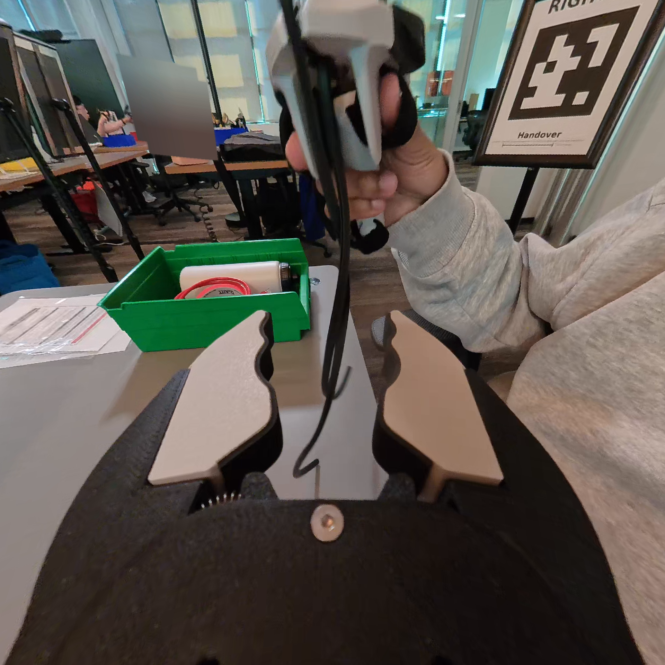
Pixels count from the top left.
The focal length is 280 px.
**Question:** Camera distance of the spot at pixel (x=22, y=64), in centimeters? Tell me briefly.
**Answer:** It's about 86 cm away.

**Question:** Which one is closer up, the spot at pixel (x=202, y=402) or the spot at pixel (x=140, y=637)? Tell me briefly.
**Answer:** The spot at pixel (x=140, y=637) is closer to the camera.

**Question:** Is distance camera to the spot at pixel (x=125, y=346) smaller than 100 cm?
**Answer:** Yes.

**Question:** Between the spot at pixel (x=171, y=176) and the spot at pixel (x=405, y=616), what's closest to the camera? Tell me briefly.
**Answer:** The spot at pixel (x=405, y=616) sits closer.

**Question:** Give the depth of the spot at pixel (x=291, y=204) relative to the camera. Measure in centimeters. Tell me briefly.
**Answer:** 216 cm.

